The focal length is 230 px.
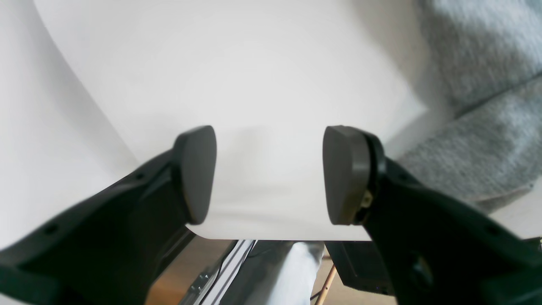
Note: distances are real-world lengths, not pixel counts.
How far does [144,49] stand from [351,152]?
259 millimetres

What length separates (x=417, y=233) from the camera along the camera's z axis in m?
0.065

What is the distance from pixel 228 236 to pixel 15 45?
1.632 feet

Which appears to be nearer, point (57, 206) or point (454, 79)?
point (454, 79)

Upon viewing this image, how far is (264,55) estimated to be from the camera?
0.600 ft

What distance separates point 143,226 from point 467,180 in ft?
0.617

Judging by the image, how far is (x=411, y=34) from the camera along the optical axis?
133 millimetres

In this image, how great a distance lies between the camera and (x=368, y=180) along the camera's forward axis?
0.252ft

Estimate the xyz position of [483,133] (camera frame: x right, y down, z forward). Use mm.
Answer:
(127, -13, 139)

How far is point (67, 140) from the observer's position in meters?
0.457

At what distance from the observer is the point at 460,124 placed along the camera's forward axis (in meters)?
0.143

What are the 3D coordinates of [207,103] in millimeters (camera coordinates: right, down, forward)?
(-71, -53, 238)

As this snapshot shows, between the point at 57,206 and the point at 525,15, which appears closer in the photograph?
the point at 525,15

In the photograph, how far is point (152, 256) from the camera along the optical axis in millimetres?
74

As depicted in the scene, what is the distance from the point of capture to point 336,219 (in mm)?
89

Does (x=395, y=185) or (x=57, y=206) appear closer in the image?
(x=395, y=185)

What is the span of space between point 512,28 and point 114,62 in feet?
1.167

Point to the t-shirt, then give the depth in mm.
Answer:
[487,127], 137 mm
